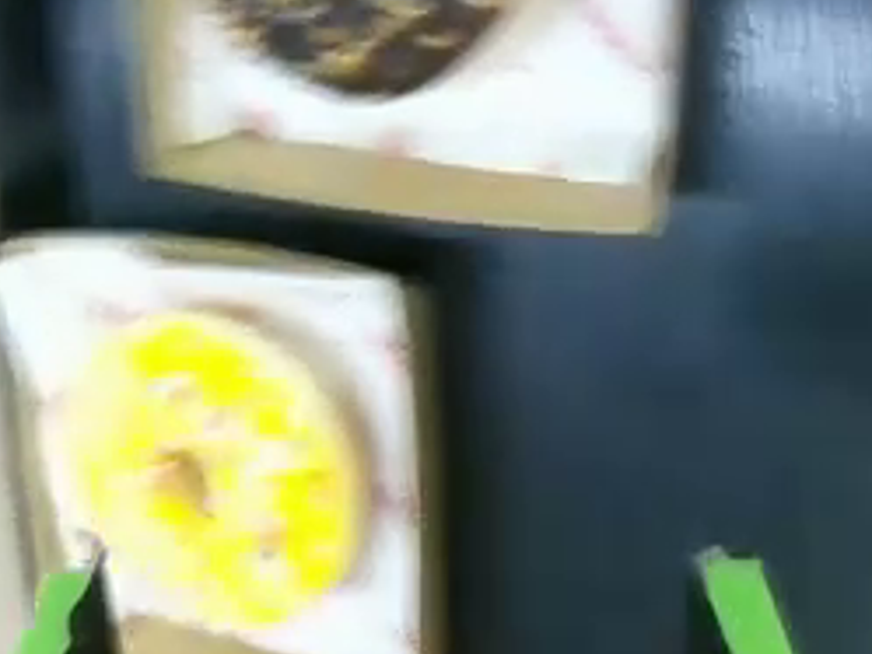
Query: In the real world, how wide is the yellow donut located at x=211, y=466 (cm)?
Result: roughly 8.9cm
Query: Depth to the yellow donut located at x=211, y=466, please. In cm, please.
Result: roughly 33.2cm
